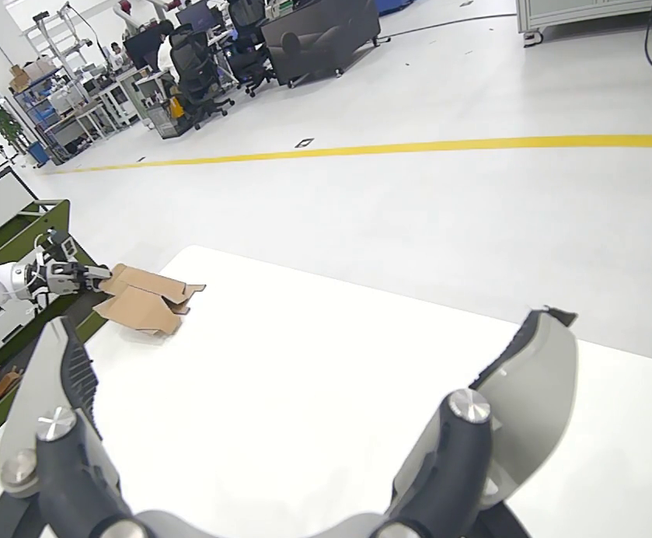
<question>Would you say pixel (47, 452) sits under 0.09 meters away from the camera?
[A] No
[B] Yes</question>
<answer>B</answer>
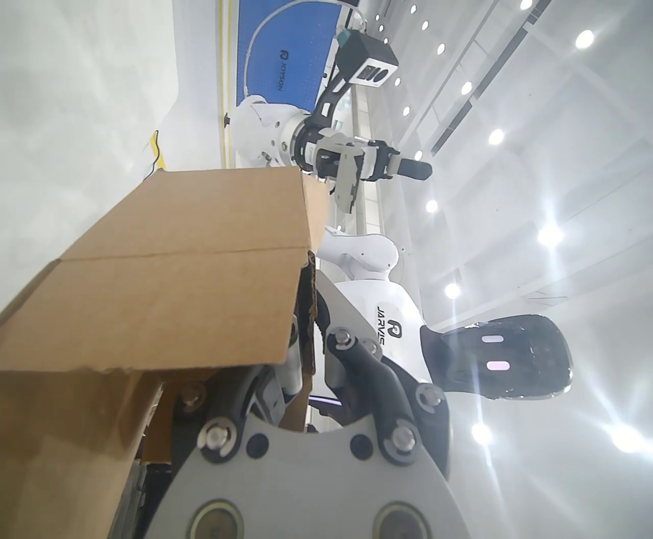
<question>Would you say pixel (490, 256) sits under 2 meters away from the camera?
[A] No
[B] Yes</question>
<answer>A</answer>
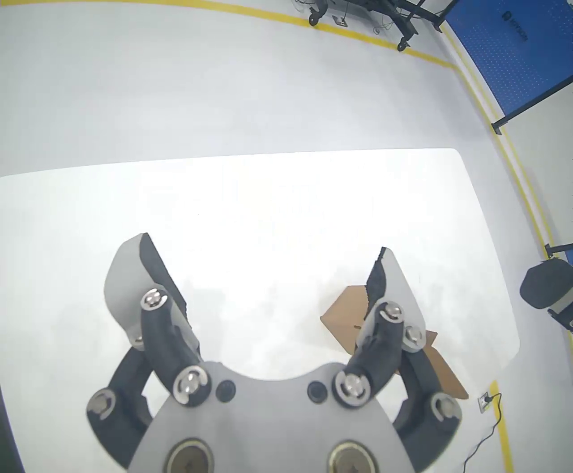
<question>Would you say pixel (446, 128) sits under 3 meters away from the camera?
[A] No
[B] Yes</question>
<answer>B</answer>
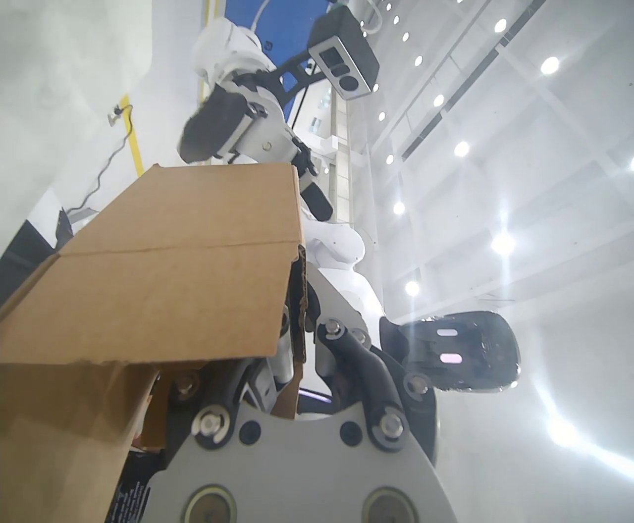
<question>Would you say pixel (493, 141) sits under 6.7 meters away from the camera?
[A] Yes
[B] No</question>
<answer>A</answer>
